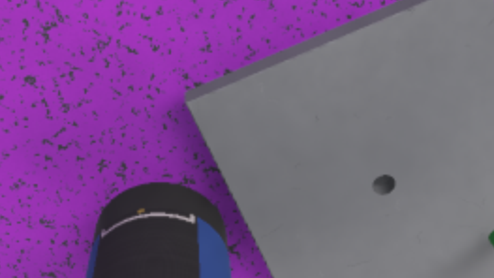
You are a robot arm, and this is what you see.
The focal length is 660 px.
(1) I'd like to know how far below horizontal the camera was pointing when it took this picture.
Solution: Approx. 62°.
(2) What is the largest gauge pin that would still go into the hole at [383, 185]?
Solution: Approx. 0.7 cm.
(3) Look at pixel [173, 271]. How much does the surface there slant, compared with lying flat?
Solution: Approx. 90°.
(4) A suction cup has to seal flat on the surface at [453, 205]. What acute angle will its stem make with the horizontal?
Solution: Approx. 90°.
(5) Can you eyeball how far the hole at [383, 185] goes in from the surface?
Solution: Approx. 0.6 cm.
